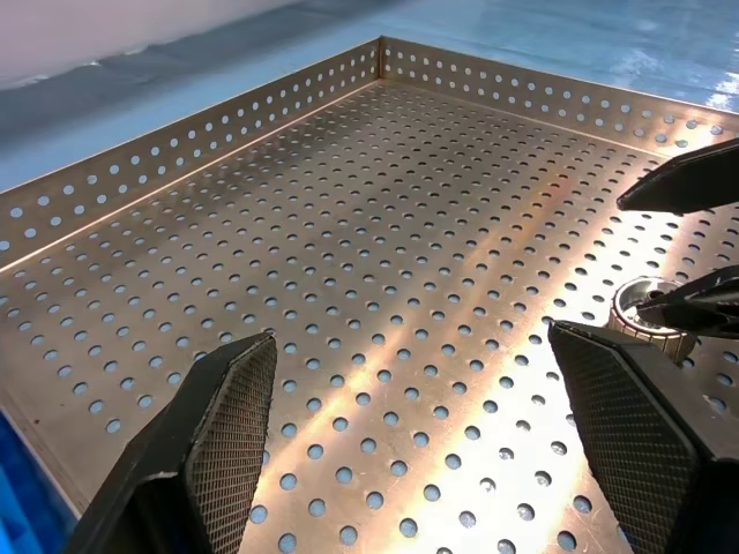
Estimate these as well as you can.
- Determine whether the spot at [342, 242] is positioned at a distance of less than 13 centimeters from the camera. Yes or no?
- no
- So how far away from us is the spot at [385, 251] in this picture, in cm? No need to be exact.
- 27 centimeters
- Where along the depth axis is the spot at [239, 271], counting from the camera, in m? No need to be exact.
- 0.26 meters
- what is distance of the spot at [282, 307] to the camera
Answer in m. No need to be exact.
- 0.24 meters
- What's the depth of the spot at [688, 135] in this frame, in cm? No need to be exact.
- 33 centimeters
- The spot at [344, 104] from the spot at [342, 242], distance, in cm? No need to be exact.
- 20 centimeters
